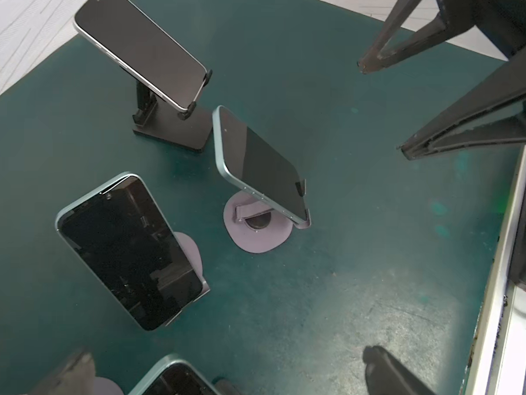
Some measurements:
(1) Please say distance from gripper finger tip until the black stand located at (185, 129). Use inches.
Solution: approximately 14.5 in
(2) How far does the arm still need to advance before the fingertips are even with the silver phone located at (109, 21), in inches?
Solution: approximately 12.1 in
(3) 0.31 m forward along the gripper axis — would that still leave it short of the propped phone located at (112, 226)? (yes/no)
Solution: no
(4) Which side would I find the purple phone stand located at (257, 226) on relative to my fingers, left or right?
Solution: right
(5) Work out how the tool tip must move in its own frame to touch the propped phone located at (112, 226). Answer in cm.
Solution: 8.9 cm to the left, then 3.6 cm down, then 13.9 cm forward
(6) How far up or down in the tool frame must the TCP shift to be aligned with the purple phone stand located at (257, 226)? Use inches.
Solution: 4.0 in down
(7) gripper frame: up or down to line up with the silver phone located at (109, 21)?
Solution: up
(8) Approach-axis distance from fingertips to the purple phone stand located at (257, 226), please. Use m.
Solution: approximately 0.246 m
